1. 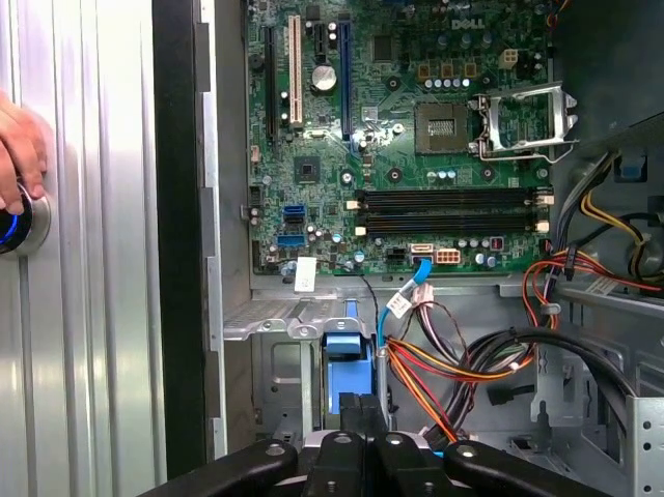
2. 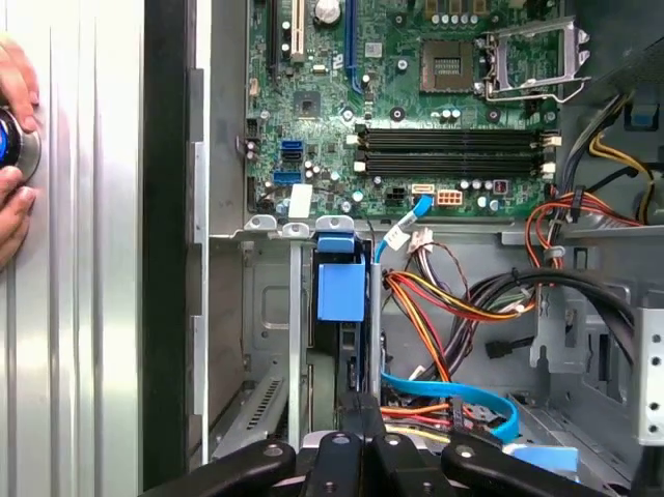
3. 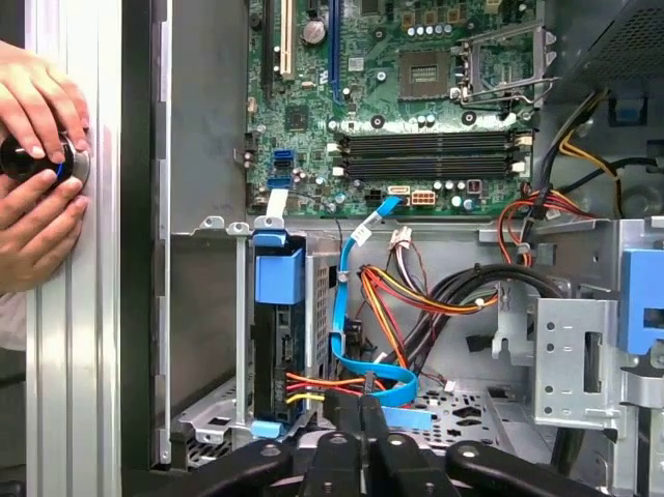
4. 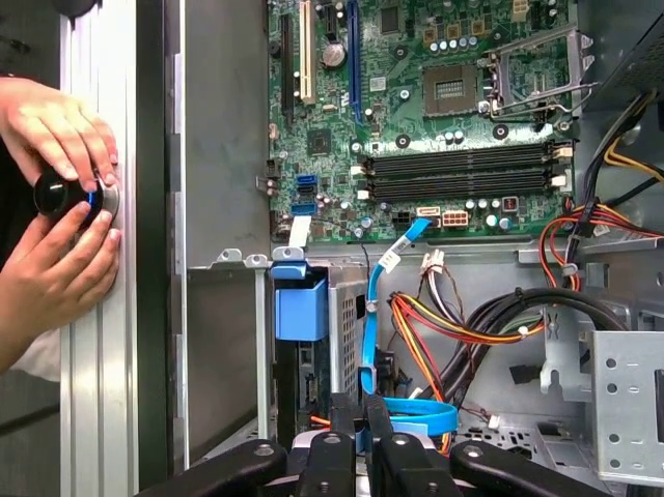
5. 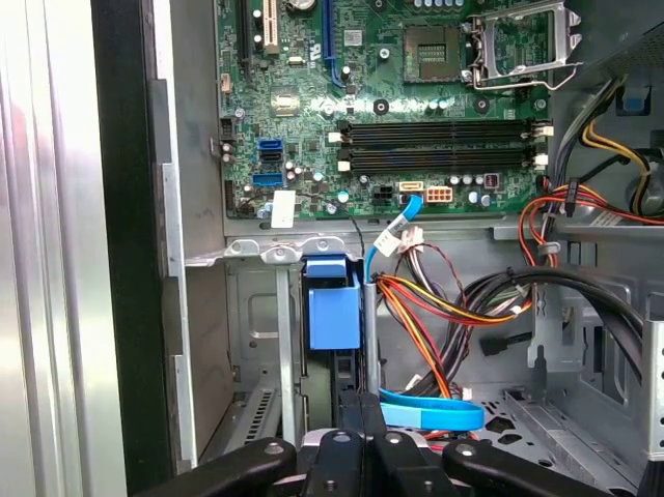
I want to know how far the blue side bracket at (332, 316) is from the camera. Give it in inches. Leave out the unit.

6.8

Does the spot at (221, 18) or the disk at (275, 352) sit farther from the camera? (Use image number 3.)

spot at (221, 18)

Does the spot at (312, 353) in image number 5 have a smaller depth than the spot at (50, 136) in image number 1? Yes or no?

yes

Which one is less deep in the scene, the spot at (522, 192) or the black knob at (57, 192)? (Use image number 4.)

spot at (522, 192)

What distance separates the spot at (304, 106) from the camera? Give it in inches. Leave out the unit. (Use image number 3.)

14.2

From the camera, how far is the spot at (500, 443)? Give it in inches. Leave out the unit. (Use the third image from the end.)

10.1

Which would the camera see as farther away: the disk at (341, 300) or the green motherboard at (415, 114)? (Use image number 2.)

green motherboard

